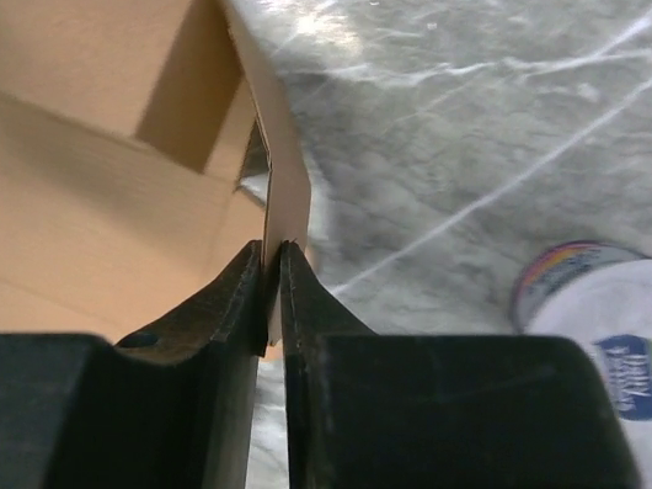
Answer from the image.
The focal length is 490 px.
1. Look at the blue label seen at <650, 398>. Is the box seen at <64, 196> farther from the camera than that, or closer?
farther
2. which direction should the gripper slide sideways so it gets closer to the blue label seen at <650, 398>?
right
3. Which way, right or left, should the box seen at <64, 196> be shifted to be centred horizontally in the image?
right
4. Answer up or down. In the frame, which way is the box seen at <64, 196> from the blue label seen at <650, 398>?
up
